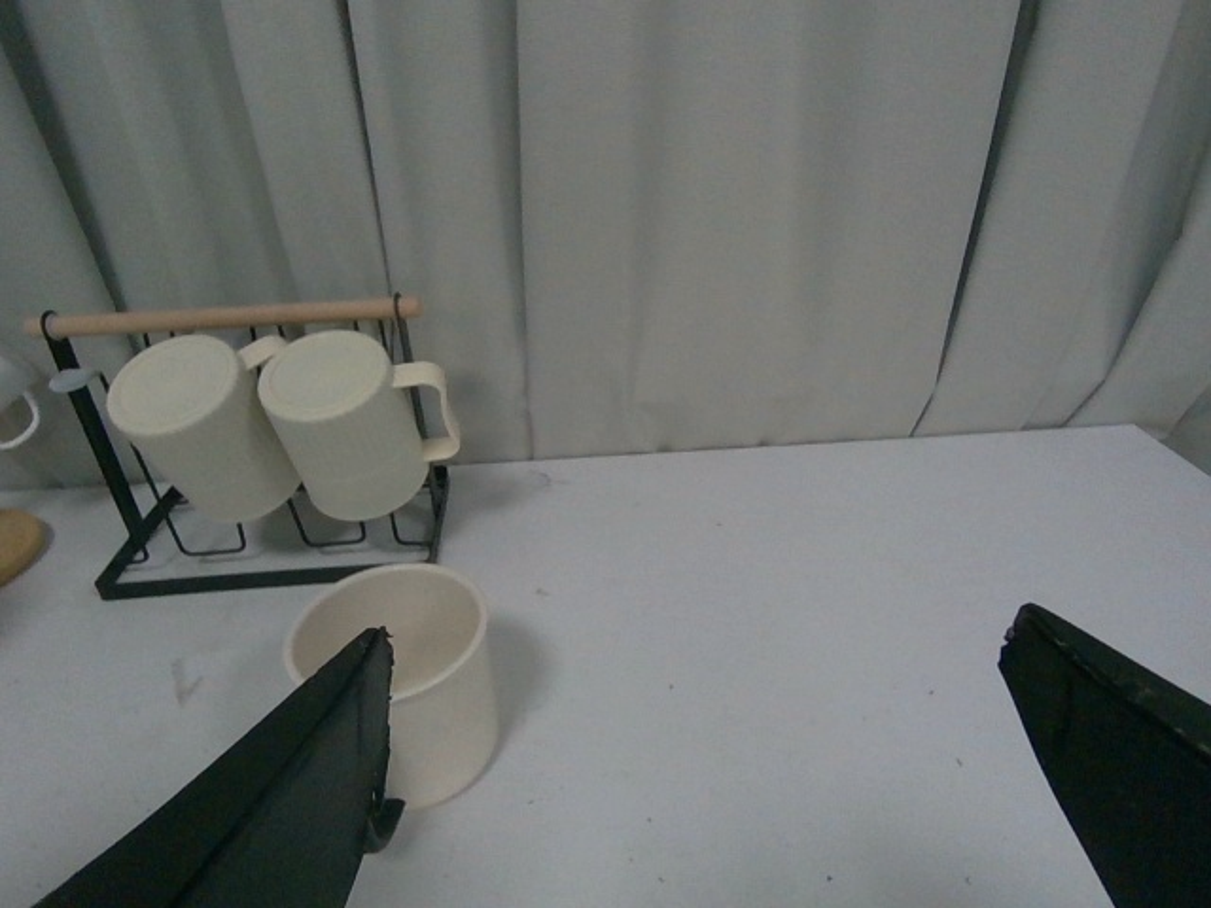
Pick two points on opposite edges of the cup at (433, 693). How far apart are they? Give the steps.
True span ≈ 11.6 cm
Endpoints: (341, 581), (487, 759)
Span in the image = √((487 - 341)² + (759 - 581)²) = 230 px
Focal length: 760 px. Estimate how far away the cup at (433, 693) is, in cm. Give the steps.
Distance from the camera = focal length · true span / span in the image = 760 · 11.6 / 230 = 38.3 cm
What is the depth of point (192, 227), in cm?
50.0
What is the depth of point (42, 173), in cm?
47.6
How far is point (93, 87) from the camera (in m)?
0.455
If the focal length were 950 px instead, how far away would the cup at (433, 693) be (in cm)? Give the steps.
Distance from the camera = focal length · true span / span in the image = 950 · 11.6 / 230 = 47.9 cm
